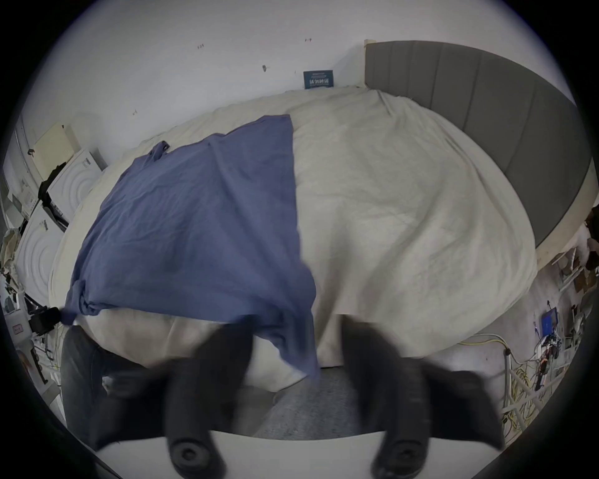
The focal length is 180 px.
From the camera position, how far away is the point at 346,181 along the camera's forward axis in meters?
0.24

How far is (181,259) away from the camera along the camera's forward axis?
203 millimetres

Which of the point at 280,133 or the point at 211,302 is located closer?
the point at 211,302

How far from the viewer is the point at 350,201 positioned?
221 mm

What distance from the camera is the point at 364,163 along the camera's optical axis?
264 mm

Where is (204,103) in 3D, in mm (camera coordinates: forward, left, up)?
(796, 603, 868)

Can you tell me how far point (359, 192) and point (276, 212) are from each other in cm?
11.5

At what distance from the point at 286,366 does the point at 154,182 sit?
18.78 inches

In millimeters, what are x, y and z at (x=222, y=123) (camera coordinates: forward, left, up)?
(502, 274, 414)

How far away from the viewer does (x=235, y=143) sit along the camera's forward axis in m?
0.35

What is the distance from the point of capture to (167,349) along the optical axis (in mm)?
143

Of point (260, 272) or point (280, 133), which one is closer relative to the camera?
point (260, 272)

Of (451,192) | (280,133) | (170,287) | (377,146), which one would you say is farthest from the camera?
(280,133)

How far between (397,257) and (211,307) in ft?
0.68

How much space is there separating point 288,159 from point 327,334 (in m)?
0.26

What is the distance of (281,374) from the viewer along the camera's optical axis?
0.432 feet

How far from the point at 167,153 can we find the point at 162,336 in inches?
21.32

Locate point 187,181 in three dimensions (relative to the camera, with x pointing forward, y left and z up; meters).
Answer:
(0.302, 0.230, 0.118)

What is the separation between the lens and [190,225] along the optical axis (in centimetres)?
23.3

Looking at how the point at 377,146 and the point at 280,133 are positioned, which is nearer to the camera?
the point at 377,146

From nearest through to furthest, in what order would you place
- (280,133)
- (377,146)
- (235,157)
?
1. (377,146)
2. (235,157)
3. (280,133)

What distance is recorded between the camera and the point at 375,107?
16.18 inches

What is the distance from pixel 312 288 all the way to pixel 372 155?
0.832 ft
